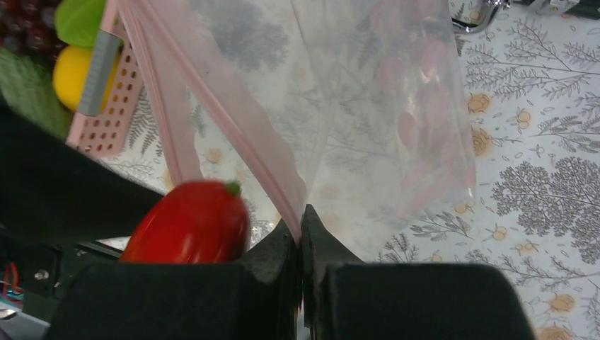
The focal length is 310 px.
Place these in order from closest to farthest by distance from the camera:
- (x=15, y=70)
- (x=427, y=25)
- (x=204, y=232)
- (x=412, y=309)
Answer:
(x=412, y=309) → (x=204, y=232) → (x=427, y=25) → (x=15, y=70)

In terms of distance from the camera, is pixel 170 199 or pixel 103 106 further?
pixel 103 106

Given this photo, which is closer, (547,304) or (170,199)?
(170,199)

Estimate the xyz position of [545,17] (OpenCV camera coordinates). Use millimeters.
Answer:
(227, -146, 283)

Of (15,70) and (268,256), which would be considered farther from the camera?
(15,70)

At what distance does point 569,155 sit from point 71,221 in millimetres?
392

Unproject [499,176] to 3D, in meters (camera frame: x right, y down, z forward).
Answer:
(0.198, 0.003, 0.306)

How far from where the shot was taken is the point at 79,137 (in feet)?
0.96

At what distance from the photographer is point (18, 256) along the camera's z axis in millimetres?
415

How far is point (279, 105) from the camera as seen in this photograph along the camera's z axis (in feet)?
1.11

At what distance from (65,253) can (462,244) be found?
1.639ft

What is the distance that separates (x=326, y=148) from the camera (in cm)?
33.4

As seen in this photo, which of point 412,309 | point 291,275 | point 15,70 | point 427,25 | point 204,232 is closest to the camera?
point 412,309

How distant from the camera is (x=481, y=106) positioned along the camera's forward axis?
30.2 cm

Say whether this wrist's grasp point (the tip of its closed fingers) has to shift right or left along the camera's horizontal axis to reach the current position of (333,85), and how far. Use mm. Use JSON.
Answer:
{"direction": "right", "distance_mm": 33}

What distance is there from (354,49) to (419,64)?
0.07m

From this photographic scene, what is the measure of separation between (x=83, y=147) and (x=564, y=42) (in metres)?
0.48

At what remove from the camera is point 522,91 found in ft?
0.96

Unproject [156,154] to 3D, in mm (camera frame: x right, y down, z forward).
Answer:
(-179, -24, 371)

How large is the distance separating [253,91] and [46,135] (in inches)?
9.78

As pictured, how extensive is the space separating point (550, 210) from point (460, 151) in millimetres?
106

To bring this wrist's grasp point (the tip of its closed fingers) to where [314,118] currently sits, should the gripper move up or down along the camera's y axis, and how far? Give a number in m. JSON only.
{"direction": "up", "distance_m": 0.078}

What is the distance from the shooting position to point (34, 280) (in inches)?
16.36

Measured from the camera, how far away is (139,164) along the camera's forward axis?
0.38m

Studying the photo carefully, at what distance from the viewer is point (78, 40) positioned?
0.29 m

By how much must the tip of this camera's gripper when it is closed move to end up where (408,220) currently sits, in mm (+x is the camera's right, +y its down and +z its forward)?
(114, 32, 178)

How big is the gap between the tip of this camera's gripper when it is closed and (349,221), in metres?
0.20
